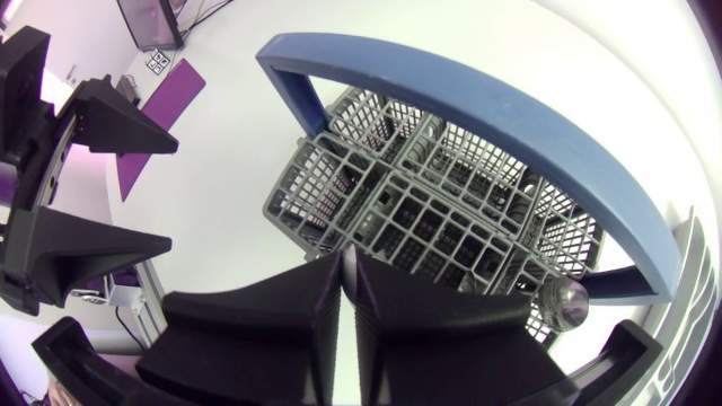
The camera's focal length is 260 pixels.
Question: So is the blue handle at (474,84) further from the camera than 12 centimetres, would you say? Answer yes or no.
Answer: No.

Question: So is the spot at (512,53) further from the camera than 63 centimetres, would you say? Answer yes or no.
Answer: No.

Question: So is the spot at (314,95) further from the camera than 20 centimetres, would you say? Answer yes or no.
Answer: No.

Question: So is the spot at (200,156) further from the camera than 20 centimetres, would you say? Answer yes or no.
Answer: Yes.

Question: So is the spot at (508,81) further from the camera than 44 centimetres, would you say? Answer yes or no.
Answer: No.

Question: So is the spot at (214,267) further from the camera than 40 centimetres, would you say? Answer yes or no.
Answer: No.

